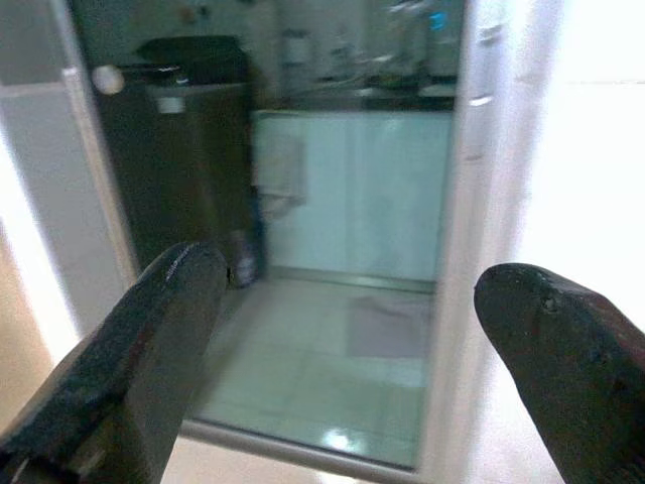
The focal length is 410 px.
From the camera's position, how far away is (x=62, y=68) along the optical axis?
2.146 ft

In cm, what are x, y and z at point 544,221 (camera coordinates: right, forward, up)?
(25.4, 46.4, 1.7)

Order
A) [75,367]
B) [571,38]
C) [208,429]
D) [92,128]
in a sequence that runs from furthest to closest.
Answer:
[208,429]
[92,128]
[571,38]
[75,367]

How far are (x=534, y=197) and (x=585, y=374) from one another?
45.0 centimetres

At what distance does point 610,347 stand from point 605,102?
410 millimetres

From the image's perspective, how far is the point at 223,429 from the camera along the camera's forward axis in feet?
3.177

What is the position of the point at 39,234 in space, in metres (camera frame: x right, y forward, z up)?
(-0.495, 0.710, 0.002)

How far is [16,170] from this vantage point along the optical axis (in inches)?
25.82

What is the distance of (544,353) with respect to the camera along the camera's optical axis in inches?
3.01

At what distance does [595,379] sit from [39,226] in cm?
83.6

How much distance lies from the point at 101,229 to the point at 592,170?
768 millimetres

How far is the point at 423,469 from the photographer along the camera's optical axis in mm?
775

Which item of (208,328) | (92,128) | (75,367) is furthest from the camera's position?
(92,128)

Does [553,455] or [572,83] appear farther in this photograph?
[572,83]

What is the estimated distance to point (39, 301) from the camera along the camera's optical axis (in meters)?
0.725

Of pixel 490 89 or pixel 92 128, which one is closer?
pixel 490 89

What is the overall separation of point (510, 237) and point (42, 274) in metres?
0.767

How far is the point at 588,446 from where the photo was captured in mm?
67

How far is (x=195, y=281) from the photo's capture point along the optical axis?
81mm

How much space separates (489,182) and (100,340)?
487mm

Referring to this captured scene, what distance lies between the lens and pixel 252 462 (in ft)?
3.004

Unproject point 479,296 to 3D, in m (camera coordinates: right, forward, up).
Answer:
(0.040, 0.104, -0.016)

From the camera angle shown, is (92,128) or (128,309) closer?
(128,309)
